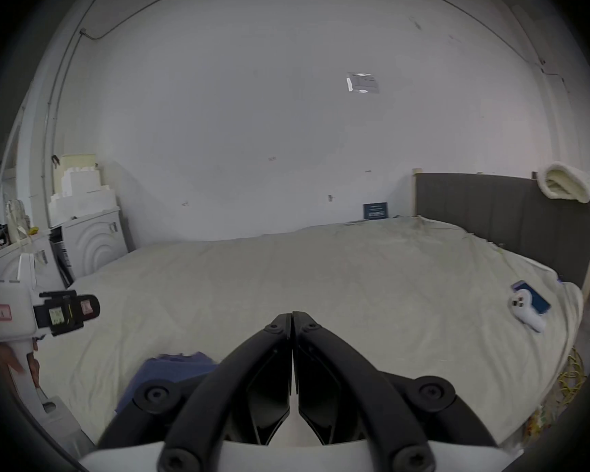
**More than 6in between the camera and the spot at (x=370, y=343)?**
Yes

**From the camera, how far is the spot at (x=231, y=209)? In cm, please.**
121.0cm

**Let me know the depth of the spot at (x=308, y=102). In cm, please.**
103.2cm

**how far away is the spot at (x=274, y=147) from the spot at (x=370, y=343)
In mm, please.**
1126mm

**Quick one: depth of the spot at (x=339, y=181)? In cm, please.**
117.7cm

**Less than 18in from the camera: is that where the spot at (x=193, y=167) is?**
No

